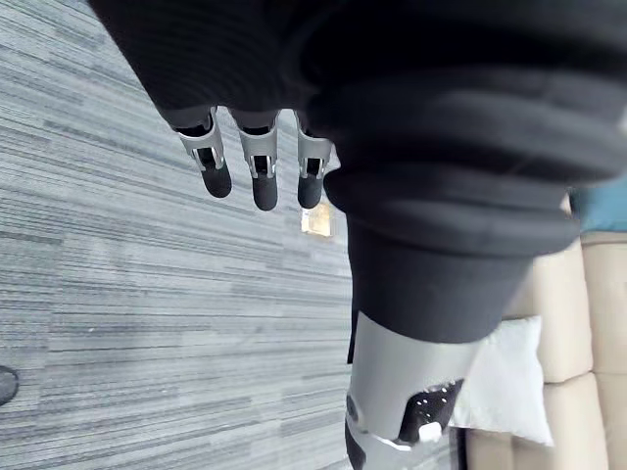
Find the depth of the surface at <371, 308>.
6.4 centimeters

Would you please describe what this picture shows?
A robot's black and silver arm and fingers are seen close up above a grey striped floor, with a beige sofa and cushions on the right.

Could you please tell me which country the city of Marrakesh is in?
Marrakesh is in Morocco.

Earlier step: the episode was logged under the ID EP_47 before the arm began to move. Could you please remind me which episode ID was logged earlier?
The ID was EP_47.

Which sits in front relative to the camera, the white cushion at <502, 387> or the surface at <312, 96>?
The surface at <312, 96>

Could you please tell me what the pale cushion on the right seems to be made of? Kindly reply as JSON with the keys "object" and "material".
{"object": "cushion", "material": "fabric"}

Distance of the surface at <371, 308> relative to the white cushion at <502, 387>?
133.2 centimeters

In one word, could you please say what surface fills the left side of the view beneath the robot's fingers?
Floor

